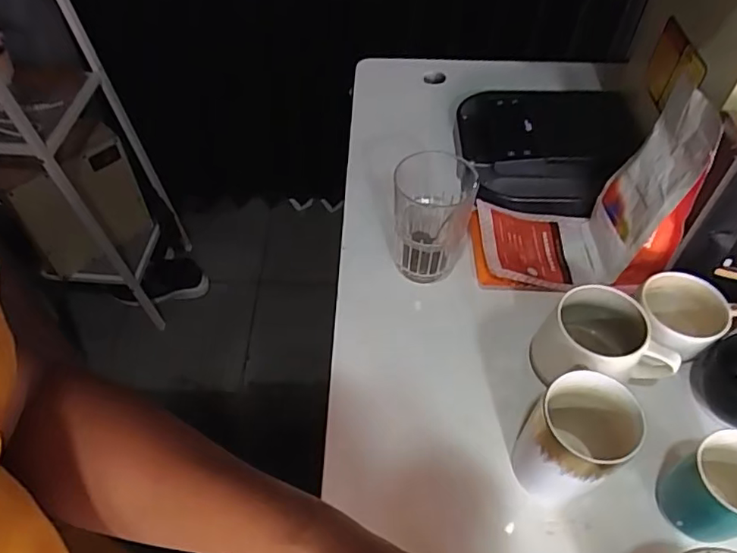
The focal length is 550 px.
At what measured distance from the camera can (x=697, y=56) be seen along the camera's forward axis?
24.01 inches

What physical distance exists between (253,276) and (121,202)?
49.2 cm

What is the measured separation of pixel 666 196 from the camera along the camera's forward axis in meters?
0.52

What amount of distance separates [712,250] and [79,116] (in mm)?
1442

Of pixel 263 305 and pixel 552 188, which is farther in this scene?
pixel 263 305

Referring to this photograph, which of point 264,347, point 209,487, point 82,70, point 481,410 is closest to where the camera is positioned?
point 209,487

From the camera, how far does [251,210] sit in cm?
196.8

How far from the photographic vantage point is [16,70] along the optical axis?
1.29 meters

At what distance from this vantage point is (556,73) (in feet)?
2.79

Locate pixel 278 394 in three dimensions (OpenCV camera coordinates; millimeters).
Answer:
(-261, 341, 1565)

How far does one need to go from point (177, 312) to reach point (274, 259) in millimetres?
359

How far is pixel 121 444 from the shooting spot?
1.039 ft

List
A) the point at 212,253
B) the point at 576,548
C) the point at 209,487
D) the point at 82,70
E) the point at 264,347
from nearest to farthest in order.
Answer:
the point at 209,487, the point at 576,548, the point at 82,70, the point at 264,347, the point at 212,253

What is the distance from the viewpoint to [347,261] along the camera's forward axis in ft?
2.09

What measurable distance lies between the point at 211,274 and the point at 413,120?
1.19 meters

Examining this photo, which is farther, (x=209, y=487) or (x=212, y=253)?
(x=212, y=253)

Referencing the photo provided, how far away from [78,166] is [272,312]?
673 millimetres

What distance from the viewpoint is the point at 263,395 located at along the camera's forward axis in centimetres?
157.1

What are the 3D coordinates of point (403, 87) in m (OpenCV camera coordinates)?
(0.051, -0.280, 0.845)

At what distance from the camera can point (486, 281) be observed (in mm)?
581

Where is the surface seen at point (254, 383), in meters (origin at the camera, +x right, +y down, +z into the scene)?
(-0.338, 0.318, 1.601)

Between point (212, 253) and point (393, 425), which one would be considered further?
point (212, 253)

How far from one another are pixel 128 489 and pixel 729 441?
0.42 m
